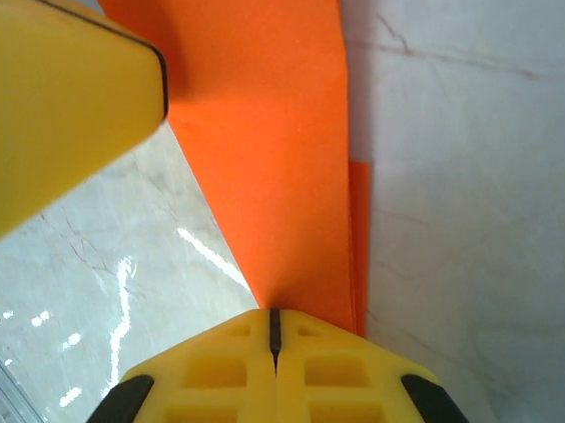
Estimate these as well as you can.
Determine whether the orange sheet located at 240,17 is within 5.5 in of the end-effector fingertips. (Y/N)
Y
